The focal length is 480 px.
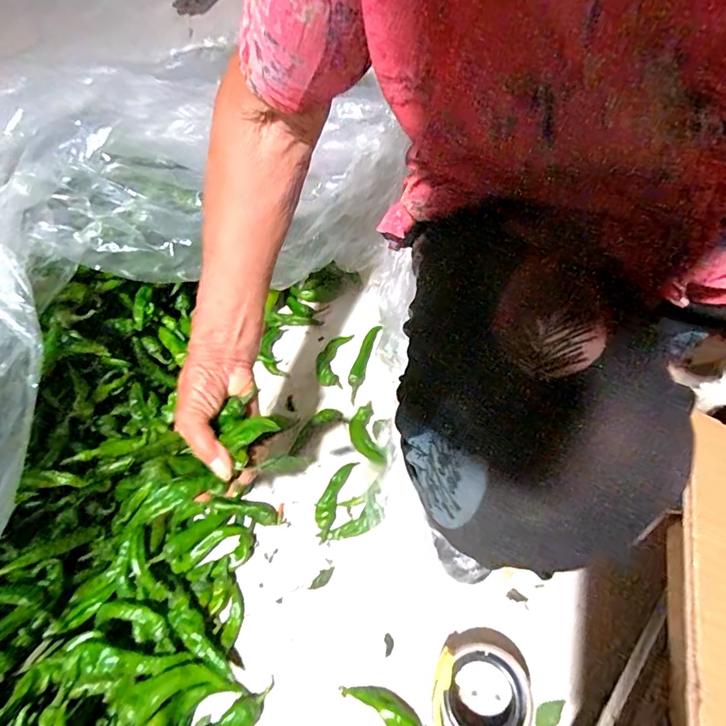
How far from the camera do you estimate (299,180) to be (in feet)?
1.37

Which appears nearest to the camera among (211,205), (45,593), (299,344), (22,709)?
(211,205)

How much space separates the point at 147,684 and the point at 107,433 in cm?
29.5

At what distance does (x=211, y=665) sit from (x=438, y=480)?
1.539 feet

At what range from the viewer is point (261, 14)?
287 mm

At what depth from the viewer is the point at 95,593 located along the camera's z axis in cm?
55.3

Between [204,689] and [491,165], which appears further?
[204,689]

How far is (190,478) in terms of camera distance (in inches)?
16.11

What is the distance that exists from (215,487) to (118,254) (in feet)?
1.01

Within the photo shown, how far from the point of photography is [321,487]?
61.8 centimetres

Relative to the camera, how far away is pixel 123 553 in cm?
55.9

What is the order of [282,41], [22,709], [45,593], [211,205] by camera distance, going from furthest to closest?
[45,593] → [22,709] → [211,205] → [282,41]

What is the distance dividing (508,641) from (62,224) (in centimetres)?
66.4

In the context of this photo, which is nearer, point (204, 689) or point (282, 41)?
point (282, 41)

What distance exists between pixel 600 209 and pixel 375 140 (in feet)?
1.42

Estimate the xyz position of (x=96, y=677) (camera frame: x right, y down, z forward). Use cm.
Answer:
(-26.9, 31.7, 48.2)

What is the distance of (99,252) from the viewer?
1.788 feet

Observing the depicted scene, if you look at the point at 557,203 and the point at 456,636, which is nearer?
the point at 557,203

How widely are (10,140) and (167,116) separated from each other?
0.18 metres

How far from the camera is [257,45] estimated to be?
1.033ft

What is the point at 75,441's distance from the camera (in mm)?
597

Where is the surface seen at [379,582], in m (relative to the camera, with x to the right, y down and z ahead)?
(0.019, 0.252, 0.549)

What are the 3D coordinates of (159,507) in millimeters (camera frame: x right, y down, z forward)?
(-173, 123, 406)
